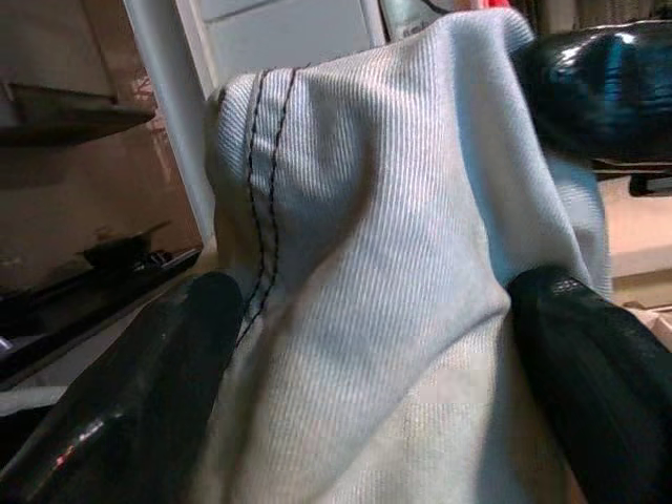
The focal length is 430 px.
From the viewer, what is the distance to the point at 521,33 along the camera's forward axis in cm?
8.3

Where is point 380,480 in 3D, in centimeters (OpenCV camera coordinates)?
(0.7, 3.8, 7.1)

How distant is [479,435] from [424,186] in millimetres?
47

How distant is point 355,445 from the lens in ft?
0.223

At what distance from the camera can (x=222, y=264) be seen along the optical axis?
0.101 meters

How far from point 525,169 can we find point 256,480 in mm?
72

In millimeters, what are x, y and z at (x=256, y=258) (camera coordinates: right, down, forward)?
(-18, 2, 92)

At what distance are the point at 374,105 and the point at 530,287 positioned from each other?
1.90 inches

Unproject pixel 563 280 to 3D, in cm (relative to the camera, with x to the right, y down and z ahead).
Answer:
(4.5, 0.6, 8.5)

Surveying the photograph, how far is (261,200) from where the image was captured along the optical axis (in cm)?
8.7

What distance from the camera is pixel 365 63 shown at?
0.273 ft

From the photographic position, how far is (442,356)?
0.079m

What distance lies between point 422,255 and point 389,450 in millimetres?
34

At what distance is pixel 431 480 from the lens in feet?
0.240

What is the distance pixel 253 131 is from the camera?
0.284 ft

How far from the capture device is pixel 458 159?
0.080 metres
